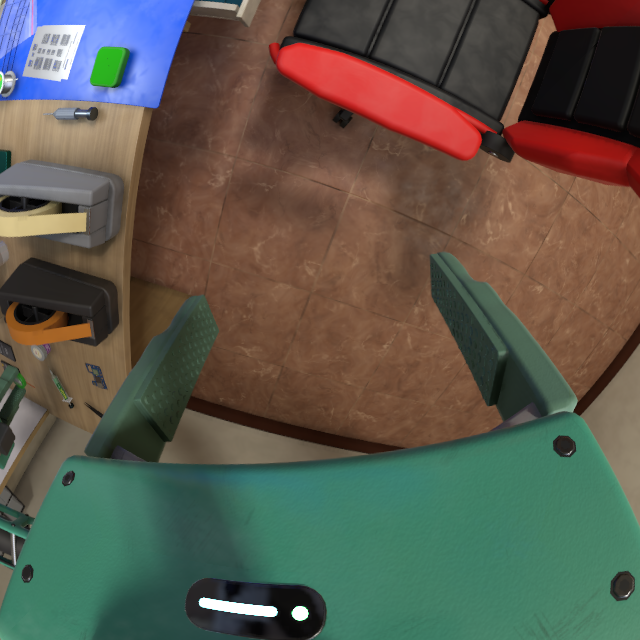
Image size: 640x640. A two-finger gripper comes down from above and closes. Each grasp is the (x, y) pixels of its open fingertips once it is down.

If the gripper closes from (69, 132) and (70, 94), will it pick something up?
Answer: Yes

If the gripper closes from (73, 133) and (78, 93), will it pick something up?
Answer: Yes

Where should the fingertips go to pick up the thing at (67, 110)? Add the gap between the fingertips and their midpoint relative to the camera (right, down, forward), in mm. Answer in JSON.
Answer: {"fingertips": [[74, 126], [77, 100]], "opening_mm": 38, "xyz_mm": [-328, -278, 281]}

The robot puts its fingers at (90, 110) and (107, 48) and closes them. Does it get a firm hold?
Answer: No

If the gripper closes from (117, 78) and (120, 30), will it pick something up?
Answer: No

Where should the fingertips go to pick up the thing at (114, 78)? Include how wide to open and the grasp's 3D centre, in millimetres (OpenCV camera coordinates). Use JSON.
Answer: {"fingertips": [[105, 91], [116, 42]], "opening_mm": 68, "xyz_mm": [-264, -318, 253]}

